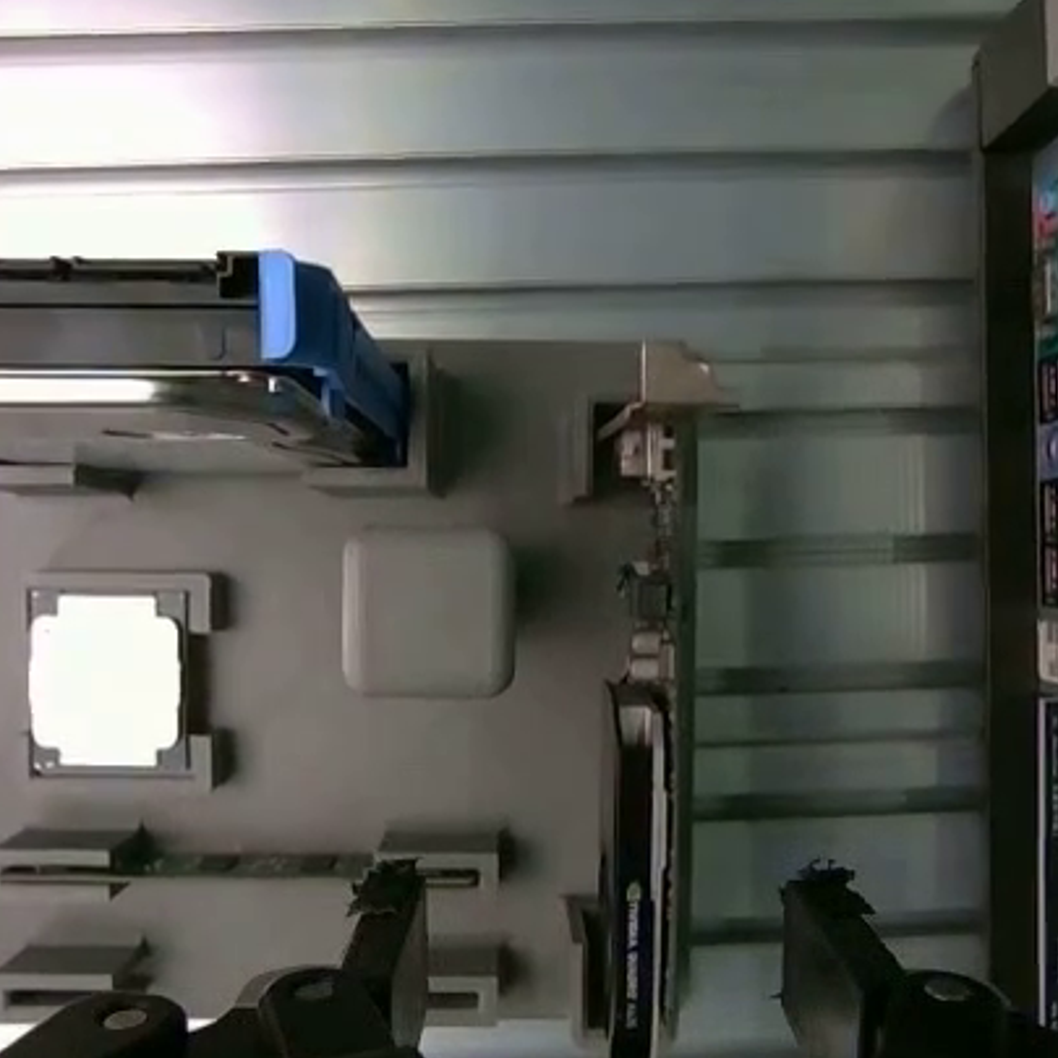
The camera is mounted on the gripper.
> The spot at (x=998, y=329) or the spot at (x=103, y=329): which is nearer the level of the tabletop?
The spot at (x=998, y=329)
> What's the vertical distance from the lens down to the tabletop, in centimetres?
Approximately 31.7 cm
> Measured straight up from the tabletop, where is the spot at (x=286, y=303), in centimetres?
Approximately 16.4 cm
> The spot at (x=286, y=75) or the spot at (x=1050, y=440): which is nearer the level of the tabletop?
The spot at (x=286, y=75)
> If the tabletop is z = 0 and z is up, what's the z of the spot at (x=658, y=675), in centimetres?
Approximately 7.6 cm
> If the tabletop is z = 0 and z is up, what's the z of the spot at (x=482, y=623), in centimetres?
Approximately 14.5 cm
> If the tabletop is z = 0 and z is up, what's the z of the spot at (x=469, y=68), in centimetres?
Approximately 0.0 cm
